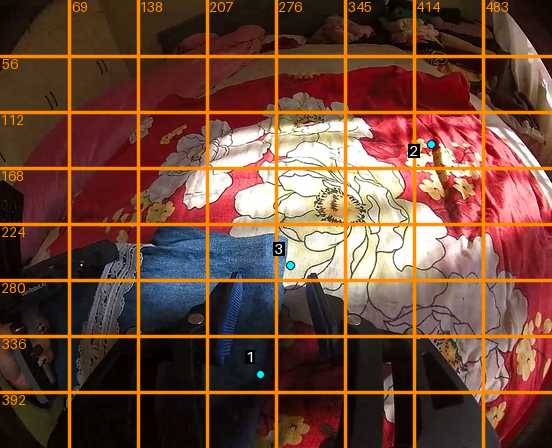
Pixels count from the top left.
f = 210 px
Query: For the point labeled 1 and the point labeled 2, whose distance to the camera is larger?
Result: the point labeled 2
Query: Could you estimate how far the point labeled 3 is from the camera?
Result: 13.9 cm
